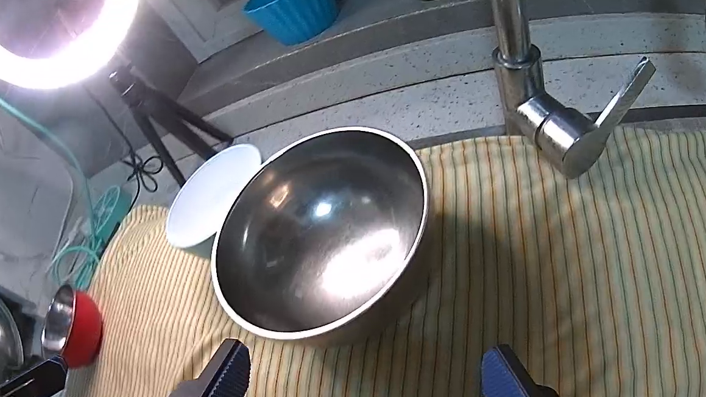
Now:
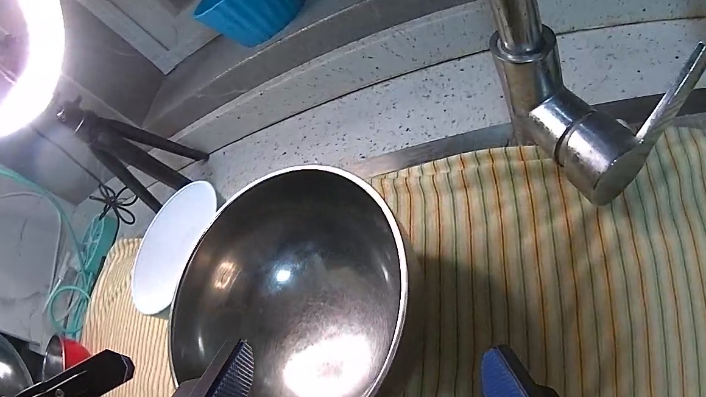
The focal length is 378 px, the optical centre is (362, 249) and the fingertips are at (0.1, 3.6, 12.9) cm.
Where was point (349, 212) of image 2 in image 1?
[382, 166]
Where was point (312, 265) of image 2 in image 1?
[345, 204]
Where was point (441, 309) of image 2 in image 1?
[443, 250]
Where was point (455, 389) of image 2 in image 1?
[454, 310]
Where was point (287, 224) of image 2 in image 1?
[328, 172]
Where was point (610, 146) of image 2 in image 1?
[575, 129]
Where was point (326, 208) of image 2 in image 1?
[363, 161]
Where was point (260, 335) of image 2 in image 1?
[296, 255]
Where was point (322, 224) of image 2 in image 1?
[358, 173]
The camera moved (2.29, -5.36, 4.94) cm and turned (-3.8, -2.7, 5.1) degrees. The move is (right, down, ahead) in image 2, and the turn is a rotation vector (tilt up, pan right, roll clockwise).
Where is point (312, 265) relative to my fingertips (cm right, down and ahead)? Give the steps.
In image 1: (345, 204)
Lens distortion: small
Corrected for the turn = (345, 204) rotated by (3.8, 2.7, -5.1) degrees = (358, 179)
Disparity in y = 179 - 265 = -86 px
Pixels from centre = 179 - 249 = -70 px
Depth = (focal length * move down - pixels from centre * move ahead) / disparity = (378 * (-5.36) - (-70) * 4.94) / (-86) = (-2026.08 - (-345.8)) / (-86) = -1680.28 / (-86) = 19.5 cm
Right of the camera = (x - centre x) * depth / focal length = (312 - 362) * 19.5 / 378 = -2.6 cm
Down from the camera = (y - centre y) * depth / focal length = (265 - 249) * 19.5 / 378 = 0.8 cm
Offset = (right, down, depth) - fingertips = (-2.6, 0.8, 19.5) - (0.1, 3.6, 12.9) = (-2.7, -2.8, 6.6) cm
Between the fingers? no
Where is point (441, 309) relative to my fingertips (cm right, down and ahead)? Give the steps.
In image 1: (443, 250)
Lens distortion: small
Corrected for the turn = (443, 250) rotated by (3.8, 2.7, -5.1) degrees = (461, 217)
Disparity in y = 217 - 309 = -92 px
Pixels from centre = 217 - 249 = -32 px
Depth = (focal length * move down - pixels from centre * move ahead) / disparity = (378 * (-5.36) - (-32) * 4.94) / (-92) = (-2026.08 - (-158.08)) / (-92) = -1868 / (-92) = 20.3 cm
Right of the camera = (x - centre x) * depth / focal length = (441 - 362) * 20.3 / 378 = 4.2 cm
Down from the camera = (y - centre y) * depth / focal length = (309 - 249) * 20.3 / 378 = 3.2 cm
Offset = (right, down, depth) - fingertips = (4.2, 3.2, 20.3) - (0.1, 3.6, 12.9) = (4.1, -0.4, 7.4) cm
Between the fingers? no
